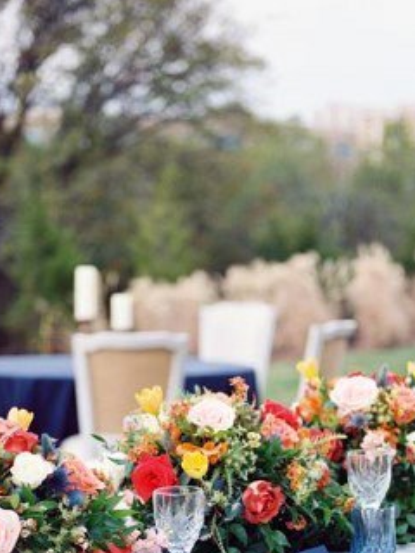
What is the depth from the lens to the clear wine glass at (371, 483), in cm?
242.4
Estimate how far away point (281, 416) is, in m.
2.557
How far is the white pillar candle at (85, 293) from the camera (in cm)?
664.8
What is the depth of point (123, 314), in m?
6.582
